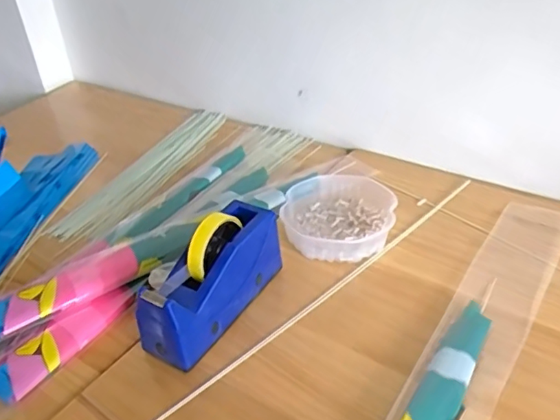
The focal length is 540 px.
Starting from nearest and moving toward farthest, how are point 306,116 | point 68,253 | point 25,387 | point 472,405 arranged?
point 472,405 → point 25,387 → point 68,253 → point 306,116

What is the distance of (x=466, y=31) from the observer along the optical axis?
84.1 cm

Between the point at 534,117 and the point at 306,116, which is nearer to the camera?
the point at 534,117

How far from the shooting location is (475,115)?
851 mm

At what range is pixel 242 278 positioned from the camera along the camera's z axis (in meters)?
0.63

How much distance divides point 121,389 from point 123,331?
89 mm

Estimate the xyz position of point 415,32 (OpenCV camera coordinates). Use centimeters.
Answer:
(21.0, -27.7, 87.7)

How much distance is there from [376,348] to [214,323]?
0.614ft

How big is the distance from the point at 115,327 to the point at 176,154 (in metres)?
0.45

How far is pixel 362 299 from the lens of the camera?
26.56 inches

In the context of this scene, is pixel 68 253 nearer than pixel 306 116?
Yes

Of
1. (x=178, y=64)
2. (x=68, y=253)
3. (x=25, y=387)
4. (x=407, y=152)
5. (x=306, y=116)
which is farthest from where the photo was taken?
(x=178, y=64)

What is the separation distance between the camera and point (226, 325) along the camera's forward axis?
631 millimetres

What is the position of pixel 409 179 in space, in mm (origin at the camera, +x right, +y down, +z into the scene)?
(206, -48, 883)

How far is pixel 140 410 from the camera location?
21.78 inches

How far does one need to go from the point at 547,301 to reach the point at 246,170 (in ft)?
1.63

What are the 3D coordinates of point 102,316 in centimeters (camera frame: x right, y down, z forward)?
(-22.5, 13.5, 66.6)

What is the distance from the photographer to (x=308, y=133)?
103.8 cm

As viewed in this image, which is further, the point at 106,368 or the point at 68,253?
the point at 68,253

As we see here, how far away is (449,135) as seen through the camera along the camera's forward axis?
2.867ft

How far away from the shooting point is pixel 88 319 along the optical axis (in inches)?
25.90

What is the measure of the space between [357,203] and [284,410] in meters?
0.36

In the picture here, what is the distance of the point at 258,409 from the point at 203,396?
6.2 centimetres
